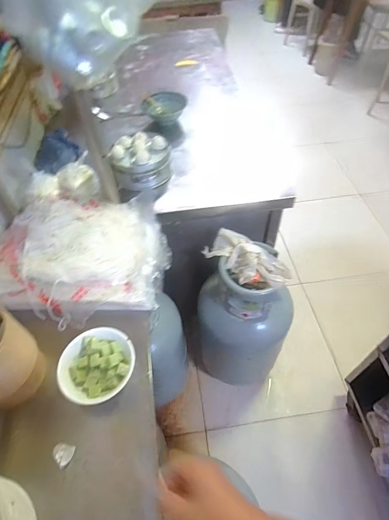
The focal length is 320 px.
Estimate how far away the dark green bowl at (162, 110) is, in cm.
122.1
